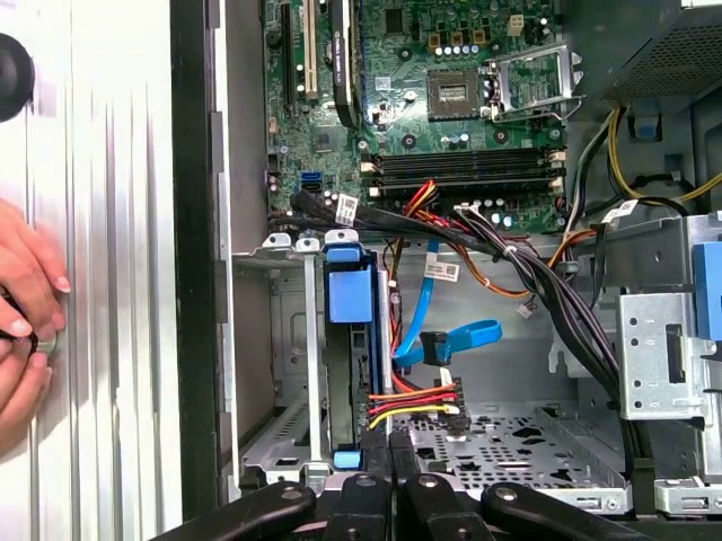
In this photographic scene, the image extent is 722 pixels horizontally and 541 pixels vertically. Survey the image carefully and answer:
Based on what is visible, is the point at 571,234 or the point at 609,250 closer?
the point at 609,250

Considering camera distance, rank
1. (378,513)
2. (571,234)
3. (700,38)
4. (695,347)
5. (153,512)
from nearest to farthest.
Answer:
(378,513) → (695,347) → (700,38) → (571,234) → (153,512)

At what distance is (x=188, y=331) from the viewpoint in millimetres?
219

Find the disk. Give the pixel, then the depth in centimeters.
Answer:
(351,327), 23.5 centimeters

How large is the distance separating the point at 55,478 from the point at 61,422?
0.051m

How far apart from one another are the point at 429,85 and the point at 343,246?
0.209 metres

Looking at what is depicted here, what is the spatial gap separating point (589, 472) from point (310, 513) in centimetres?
21.0

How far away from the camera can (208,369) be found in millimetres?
218

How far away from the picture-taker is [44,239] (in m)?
0.410

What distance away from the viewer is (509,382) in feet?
1.232

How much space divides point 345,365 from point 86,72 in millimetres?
390

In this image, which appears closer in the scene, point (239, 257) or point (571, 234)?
point (239, 257)

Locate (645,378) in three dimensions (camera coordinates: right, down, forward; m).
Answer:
(0.139, 0.050, 0.214)

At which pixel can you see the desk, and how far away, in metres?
[113,225], 0.408 metres

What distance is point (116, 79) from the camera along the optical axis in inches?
16.26

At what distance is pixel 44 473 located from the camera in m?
0.407

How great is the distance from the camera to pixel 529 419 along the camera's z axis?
35.7cm

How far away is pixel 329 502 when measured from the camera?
0.366 feet

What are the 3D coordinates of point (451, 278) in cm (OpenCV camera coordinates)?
(6.8, 0.3, 32.6)
